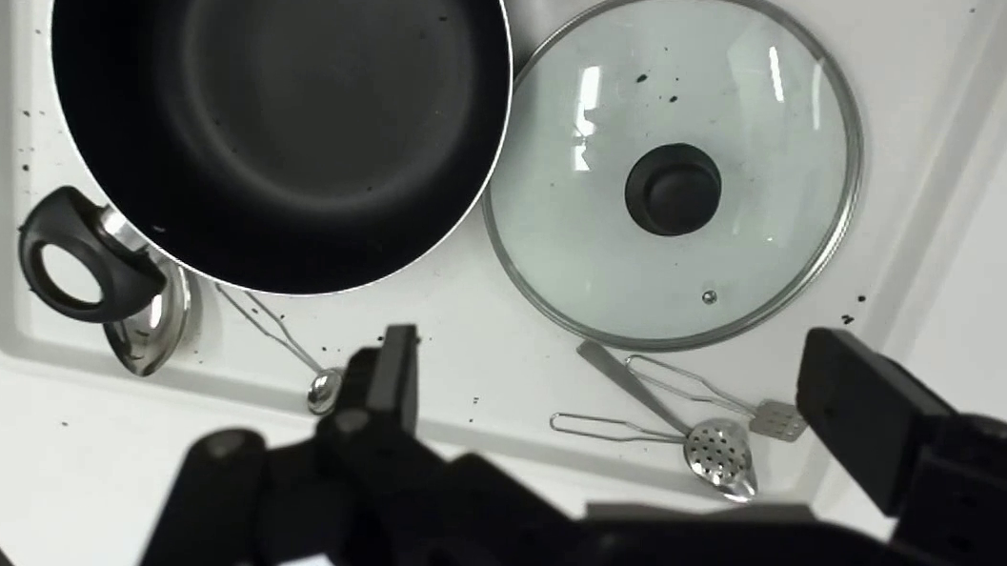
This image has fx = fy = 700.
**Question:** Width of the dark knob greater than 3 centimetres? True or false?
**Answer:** True

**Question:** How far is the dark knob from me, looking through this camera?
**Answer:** ~44.1 centimetres

